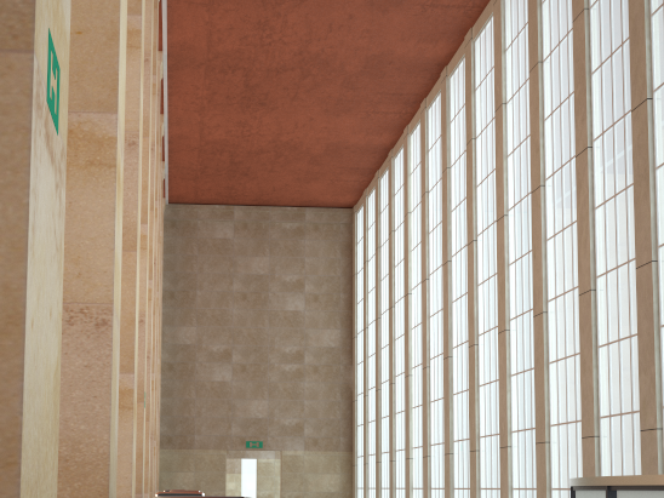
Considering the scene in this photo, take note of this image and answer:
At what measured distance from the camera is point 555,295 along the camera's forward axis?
2906 centimetres

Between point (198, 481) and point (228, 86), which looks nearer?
point (228, 86)

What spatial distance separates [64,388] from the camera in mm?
10829

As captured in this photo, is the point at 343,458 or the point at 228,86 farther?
the point at 343,458

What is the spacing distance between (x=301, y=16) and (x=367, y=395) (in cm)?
2367

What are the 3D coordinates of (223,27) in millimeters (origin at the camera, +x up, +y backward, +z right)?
(7539, -37695, -3759)

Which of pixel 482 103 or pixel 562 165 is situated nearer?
pixel 562 165

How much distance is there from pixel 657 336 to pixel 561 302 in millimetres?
5857

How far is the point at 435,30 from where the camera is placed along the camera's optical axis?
126 ft

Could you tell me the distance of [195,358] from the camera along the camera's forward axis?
58193 millimetres

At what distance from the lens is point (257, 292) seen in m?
59.5

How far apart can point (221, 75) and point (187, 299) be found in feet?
64.6

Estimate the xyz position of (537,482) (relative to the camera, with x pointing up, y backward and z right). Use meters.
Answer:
(-6.36, -29.24, 5.58)

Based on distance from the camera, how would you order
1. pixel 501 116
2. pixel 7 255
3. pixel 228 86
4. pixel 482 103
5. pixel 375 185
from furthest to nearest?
pixel 375 185, pixel 228 86, pixel 482 103, pixel 501 116, pixel 7 255

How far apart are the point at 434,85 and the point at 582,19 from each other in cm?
1555

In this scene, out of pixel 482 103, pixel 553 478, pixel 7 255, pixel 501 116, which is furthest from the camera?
pixel 482 103

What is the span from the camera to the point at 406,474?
148 feet

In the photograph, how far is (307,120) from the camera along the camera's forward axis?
47017 millimetres

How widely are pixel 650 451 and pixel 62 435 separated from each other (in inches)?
606

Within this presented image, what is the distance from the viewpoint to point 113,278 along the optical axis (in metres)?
11.2

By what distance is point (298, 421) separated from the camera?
58280 millimetres

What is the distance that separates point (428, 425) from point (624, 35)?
19977 millimetres

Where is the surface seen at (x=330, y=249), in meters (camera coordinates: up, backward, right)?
(-0.04, -60.66, -0.13)
